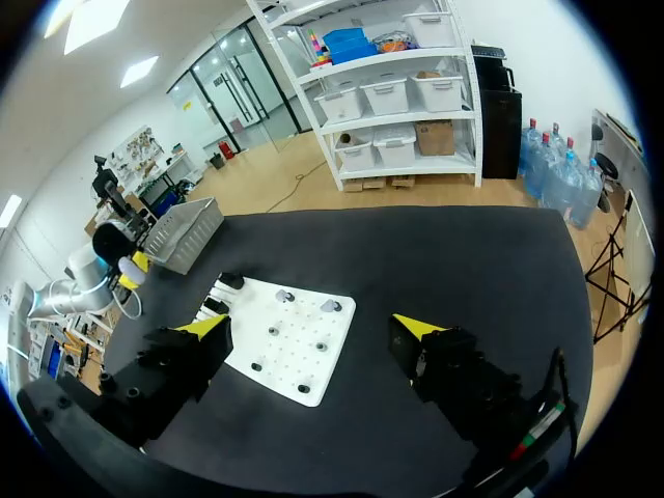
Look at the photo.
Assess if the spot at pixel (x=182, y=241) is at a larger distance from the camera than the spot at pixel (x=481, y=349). yes
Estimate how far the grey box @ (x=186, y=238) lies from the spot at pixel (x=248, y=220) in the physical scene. 17.9 centimeters
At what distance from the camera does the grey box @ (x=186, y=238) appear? 50.5 centimeters
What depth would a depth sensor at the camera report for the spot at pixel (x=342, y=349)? 25.8 centimeters
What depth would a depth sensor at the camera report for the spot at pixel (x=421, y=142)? 137.1 centimeters
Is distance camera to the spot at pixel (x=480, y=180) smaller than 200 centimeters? yes
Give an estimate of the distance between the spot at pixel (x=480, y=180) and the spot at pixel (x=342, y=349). 162.8 centimeters
